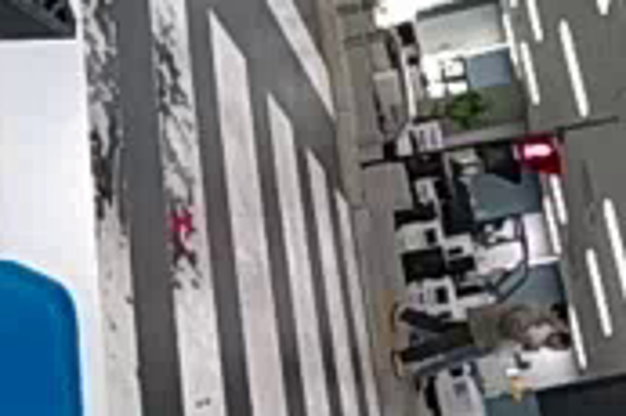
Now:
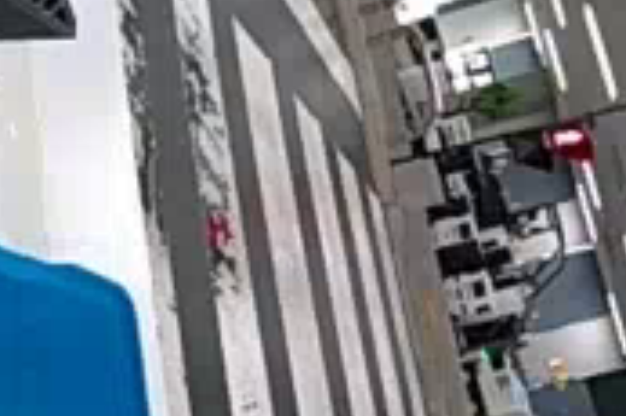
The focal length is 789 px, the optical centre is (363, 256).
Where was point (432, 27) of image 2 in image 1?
[410, 31]
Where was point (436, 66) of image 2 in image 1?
[411, 71]
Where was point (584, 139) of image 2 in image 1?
[553, 153]
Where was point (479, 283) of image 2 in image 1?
[442, 290]
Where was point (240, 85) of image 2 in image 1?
[213, 80]
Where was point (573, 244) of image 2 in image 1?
[537, 255]
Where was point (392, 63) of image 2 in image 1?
[368, 65]
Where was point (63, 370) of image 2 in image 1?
out of view
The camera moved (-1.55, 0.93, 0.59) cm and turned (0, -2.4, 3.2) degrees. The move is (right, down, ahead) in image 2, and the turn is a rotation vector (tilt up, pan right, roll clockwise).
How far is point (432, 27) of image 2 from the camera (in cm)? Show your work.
Match in image 1: (410, 31)
Lens distortion: small
Without the rotation = (410, 31) rotated by (0, 2.4, -3.2) degrees = (431, 27)
Parallax in x = 431 - 432 = -1 px, too small to triangulate
Depth by eye ≈ 803.7 cm
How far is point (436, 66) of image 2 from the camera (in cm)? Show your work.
Match in image 1: (411, 71)
Lens distortion: small
Without the rotation = (411, 71) rotated by (0, 2.4, -3.2) degrees = (434, 67)
Parallax in x = 434 - 436 = -2 px, too small to triangulate
Depth by eye ≈ 808.1 cm
